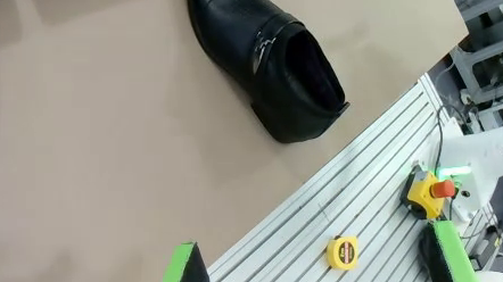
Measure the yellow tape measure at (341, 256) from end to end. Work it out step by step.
True size ≈ 5.8 cm
Edge pixels: (341, 237), (341, 270)
Size in the image = 270 − 237 = 33 px
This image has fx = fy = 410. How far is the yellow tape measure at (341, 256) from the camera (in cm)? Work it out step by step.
Depth = focal length × true size ÷ size in the image = 410 × 5.8 ÷ 33 = 72.1 cm
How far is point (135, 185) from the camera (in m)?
0.388
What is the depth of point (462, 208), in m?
0.963
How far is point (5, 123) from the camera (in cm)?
31.2
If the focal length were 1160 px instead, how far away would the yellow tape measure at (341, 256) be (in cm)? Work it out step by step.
Depth = focal length × true size ÷ size in the image = 1160 × 5.8 ÷ 33 = 203.9 cm
